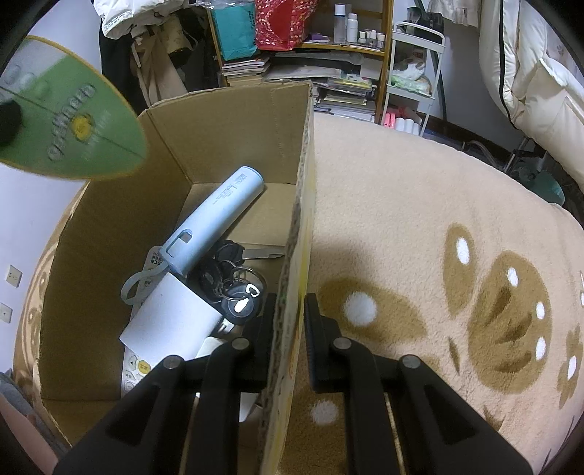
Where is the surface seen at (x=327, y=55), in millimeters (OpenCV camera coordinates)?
(140, -744, 661)

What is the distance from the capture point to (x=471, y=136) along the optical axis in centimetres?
86.1

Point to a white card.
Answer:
[172, 322]

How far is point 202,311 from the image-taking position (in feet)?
0.449

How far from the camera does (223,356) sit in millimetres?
68

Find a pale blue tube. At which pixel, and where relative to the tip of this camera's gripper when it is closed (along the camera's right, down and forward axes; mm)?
[215, 223], offset (-61, -51, 40)

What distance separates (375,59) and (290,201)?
869mm

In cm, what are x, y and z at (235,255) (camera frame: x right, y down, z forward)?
(-4.7, 1.1, 18.2)

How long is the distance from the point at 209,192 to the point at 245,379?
0.203 meters

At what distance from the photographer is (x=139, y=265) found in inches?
6.39

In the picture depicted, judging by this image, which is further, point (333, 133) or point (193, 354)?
point (333, 133)

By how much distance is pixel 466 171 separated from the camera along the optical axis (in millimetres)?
236

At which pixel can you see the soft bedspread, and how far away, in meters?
(420, 227), 0.195 meters

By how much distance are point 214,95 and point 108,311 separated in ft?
0.596

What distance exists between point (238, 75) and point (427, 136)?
97.5 cm

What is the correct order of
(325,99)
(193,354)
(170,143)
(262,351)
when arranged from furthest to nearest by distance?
(325,99) > (170,143) > (193,354) > (262,351)

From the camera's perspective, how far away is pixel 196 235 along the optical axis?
159 millimetres

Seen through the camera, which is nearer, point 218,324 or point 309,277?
point 218,324

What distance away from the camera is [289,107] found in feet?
0.462

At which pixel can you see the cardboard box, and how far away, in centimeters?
(234, 139), 17.3 centimeters

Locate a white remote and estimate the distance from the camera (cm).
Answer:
[137, 369], 12.9 cm

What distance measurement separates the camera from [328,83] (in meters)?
0.751
